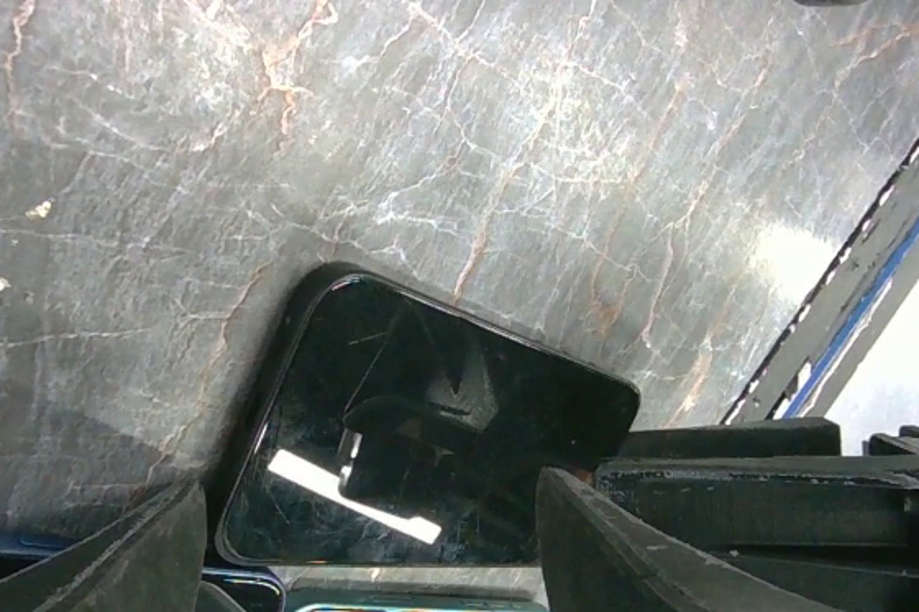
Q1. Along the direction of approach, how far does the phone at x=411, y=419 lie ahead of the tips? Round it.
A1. 3 cm.

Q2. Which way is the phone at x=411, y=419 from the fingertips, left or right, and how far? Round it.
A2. 1 cm to the right.

